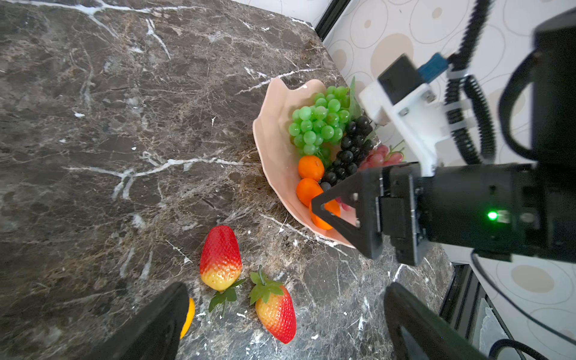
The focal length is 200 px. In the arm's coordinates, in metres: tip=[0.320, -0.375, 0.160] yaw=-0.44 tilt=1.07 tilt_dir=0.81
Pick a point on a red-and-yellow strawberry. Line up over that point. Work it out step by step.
Red-and-yellow strawberry: pixel (268, 294)
Going straight down, the gripper lands at: (217, 300)
Offset right in the picture ≈ 0.049 m
Offset up in the picture ≈ 0.004 m
Picture right, in the arm's axes = (cos(yaw), sin(yaw)) = (cos(-0.44), sin(-0.44)) = (0.905, -0.426)
Picture up, in the arm's axes = (-sin(yaw), cos(yaw)) = (0.426, 0.905)
Move = offset right * picture right + offset up * picture up = 0.049 * (0.905, -0.426) + 0.004 * (0.426, 0.905) = (0.046, -0.017) m
New position = tip + move = (0.320, -0.375) + (0.046, -0.017) = (0.366, -0.392) m
Length of the move = sqrt(0.046^2 + (-0.017)^2) = 0.049 m
Lined up before moving (within 0.02 m)? 0.049 >= 0.02, so no
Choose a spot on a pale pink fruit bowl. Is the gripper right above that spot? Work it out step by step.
Pale pink fruit bowl: pixel (283, 100)
Going straight down, the gripper lands at: (217, 300)
Offset right in the picture ≈ 0.052 m
Offset up in the picture ≈ 0.248 m
Picture right, in the arm's axes = (cos(yaw), sin(yaw)) = (cos(-0.44), sin(-0.44)) = (0.905, -0.426)
Picture up, in the arm's axes = (-sin(yaw), cos(yaw)) = (0.426, 0.905)
Move = offset right * picture right + offset up * picture up = 0.052 * (0.905, -0.426) + 0.248 * (0.426, 0.905) = (0.153, 0.202) m
New position = tip + move = (0.320, -0.375) + (0.153, 0.202) = (0.473, -0.173) m
Length of the move = sqrt(0.153^2 + 0.202^2) = 0.253 m
Lined up (within 0.02 m)? 0.253 >= 0.02, so no
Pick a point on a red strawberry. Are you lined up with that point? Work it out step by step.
Red strawberry: pixel (220, 261)
Going straight down, the gripper lands at: (217, 300)
Offset right in the picture ≈ -0.003 m
Offset up in the picture ≈ 0.030 m
Picture right, in the arm's axes = (cos(yaw), sin(yaw)) = (cos(-0.44), sin(-0.44)) = (0.905, -0.426)
Picture up, in the arm's axes = (-sin(yaw), cos(yaw)) = (0.426, 0.905)
Move = offset right * picture right + offset up * picture up = -0.003 * (0.905, -0.426) + 0.030 * (0.426, 0.905) = (0.010, 0.028) m
New position = tip + move = (0.320, -0.375) + (0.010, 0.028) = (0.330, -0.347) m
Length of the move = sqrt(0.010^2 + 0.028^2) = 0.030 m
Lined up (within 0.02 m)? 0.030 >= 0.02, so no
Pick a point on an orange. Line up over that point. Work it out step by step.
Orange: pixel (310, 166)
Going straight down, the gripper lands at: (217, 300)
Offset right in the picture ≈ 0.109 m
Offset up in the picture ≈ 0.163 m
Picture right, in the arm's axes = (cos(yaw), sin(yaw)) = (cos(-0.44), sin(-0.44)) = (0.905, -0.426)
Picture up, in the arm's axes = (-sin(yaw), cos(yaw)) = (0.426, 0.905)
Move = offset right * picture right + offset up * picture up = 0.109 * (0.905, -0.426) + 0.163 * (0.426, 0.905) = (0.168, 0.101) m
New position = tip + move = (0.320, -0.375) + (0.168, 0.101) = (0.488, -0.274) m
Length of the move = sqrt(0.168^2 + 0.101^2) = 0.196 m
Lined up before moving (within 0.02 m)? 0.196 >= 0.02, so no
